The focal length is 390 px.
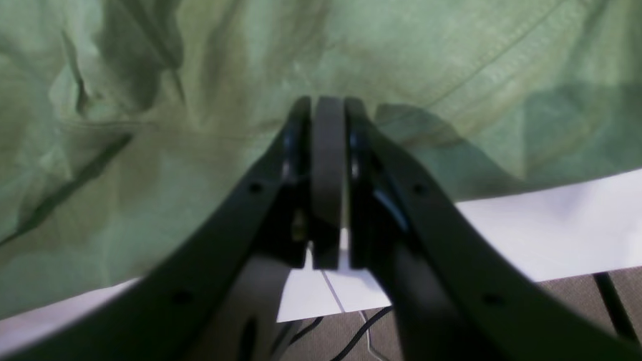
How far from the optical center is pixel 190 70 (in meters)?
0.163

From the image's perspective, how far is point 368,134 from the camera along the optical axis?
0.099 metres

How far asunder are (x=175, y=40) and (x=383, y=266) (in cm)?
12.8

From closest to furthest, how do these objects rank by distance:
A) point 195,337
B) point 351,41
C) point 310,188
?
point 195,337
point 310,188
point 351,41

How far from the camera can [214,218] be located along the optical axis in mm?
77

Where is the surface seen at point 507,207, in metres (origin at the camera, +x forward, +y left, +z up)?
(0.139, -0.067, -0.010)

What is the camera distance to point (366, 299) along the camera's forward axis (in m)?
0.184

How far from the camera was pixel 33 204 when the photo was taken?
0.802 feet

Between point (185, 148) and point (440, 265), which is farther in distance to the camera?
point (185, 148)

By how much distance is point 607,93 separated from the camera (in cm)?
10.9

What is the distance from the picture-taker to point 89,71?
16.5 centimetres

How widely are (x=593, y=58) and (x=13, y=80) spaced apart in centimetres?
26.7

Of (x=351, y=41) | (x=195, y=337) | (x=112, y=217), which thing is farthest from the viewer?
(x=112, y=217)

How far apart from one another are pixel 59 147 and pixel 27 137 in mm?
34

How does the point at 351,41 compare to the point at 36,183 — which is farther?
the point at 36,183

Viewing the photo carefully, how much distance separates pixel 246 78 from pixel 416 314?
0.371 ft

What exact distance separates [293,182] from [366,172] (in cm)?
1.7

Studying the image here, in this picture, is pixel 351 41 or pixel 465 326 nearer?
pixel 465 326

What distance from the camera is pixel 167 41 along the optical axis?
0.530 feet

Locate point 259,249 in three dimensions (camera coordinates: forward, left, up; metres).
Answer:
(0.074, 0.011, -0.013)

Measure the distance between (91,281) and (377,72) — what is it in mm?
227

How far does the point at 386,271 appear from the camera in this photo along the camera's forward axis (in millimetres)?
90

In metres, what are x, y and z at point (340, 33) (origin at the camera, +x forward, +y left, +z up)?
(0.135, -0.007, 0.052)
